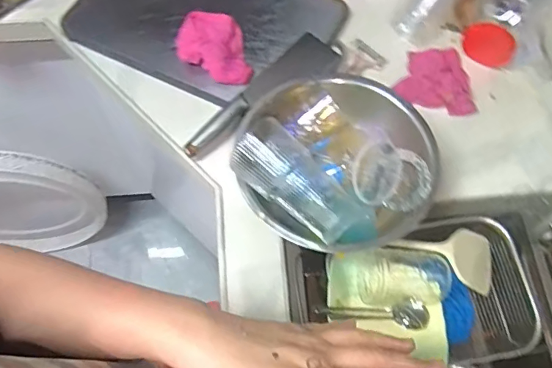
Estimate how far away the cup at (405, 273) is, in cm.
69.1
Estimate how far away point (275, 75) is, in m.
0.736
